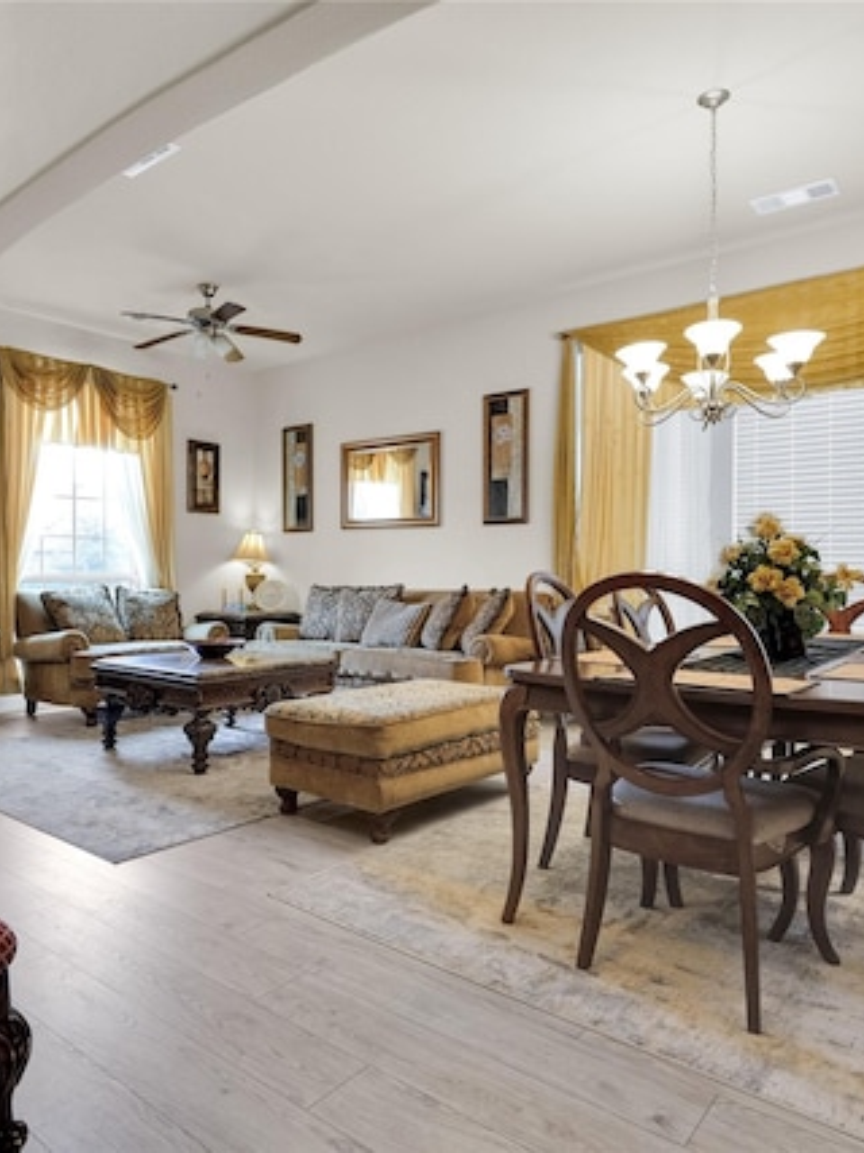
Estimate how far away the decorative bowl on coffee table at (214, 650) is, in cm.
445.9
